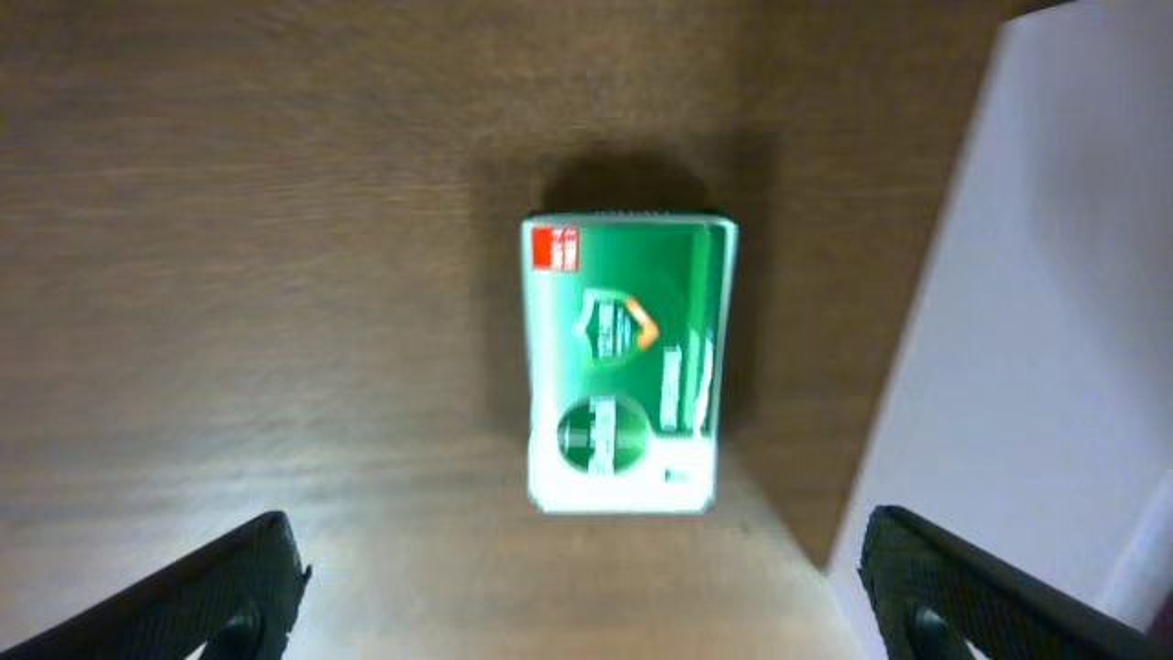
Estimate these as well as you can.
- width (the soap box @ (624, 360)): 54 mm
